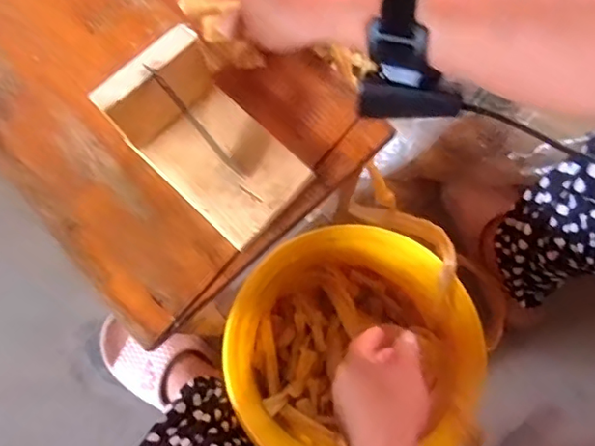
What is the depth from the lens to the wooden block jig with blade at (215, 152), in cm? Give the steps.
Edge pixels: (133, 57), (276, 217)
True size across the line of sight ≈ 14.4 cm
Size in pixels = √((276 − 133)² + (217 − 57)²) = 215 px
Focal length ≈ 560 px
Depth = focal length × true size ÷ size in pixels = 560 × 14.4 ÷ 215 = 37.5 cm
